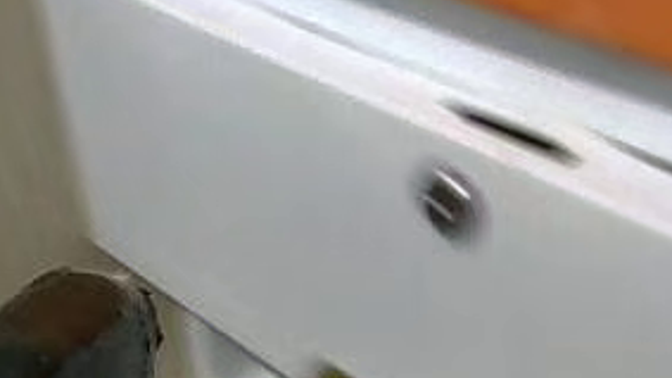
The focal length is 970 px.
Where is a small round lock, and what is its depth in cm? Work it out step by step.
Pixel: (449, 203)
Endpoints: (430, 174), (470, 233)
Apparent size = √((470 - 430)² + (233 - 174)²) = 71 px
Physical size ≈ 1.9 cm
Distance = focal length · physical size / apparent size = 970 · 1.9 / 71 = 26.0 cm
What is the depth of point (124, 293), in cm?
9.3
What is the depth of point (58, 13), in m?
0.343
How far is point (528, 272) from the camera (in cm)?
25.4
